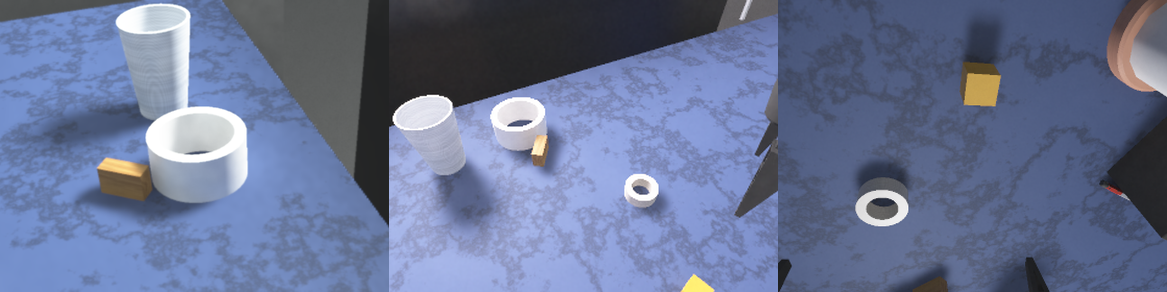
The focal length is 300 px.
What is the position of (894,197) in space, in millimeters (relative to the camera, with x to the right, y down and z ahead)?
(-78, 52, 297)

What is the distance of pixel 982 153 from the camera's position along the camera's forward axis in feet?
1.013

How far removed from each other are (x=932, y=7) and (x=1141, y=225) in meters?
0.404

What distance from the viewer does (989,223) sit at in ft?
1.219

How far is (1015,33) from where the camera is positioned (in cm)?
24.5

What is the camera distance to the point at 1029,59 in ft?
0.852

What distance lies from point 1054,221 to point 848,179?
25.8 centimetres

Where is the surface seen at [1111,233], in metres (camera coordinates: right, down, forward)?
(0.200, 0.127, 0.428)

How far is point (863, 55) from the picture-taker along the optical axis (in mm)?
236

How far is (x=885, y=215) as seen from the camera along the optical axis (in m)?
0.317

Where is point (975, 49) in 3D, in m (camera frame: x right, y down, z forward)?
(0.003, -0.079, 0.247)

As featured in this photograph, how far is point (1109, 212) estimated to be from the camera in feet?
1.306

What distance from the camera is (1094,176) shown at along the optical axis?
1.165 ft

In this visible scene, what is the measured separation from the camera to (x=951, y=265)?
40.7 centimetres
